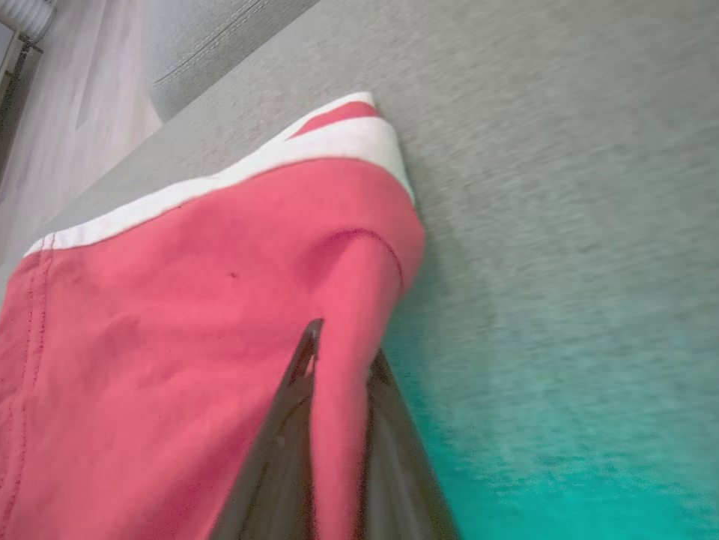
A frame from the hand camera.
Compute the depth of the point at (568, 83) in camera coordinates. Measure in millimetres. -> About 109 mm from the camera.
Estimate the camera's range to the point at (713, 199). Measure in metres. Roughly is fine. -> The point at (713, 199) sits about 0.08 m away.
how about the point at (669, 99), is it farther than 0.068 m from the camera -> Yes.
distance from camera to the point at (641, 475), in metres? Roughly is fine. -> 0.07 m, roughly.
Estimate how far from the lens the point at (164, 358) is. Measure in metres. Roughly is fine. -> 0.11 m, roughly.
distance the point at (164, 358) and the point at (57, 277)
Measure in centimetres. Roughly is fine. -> approx 7 cm
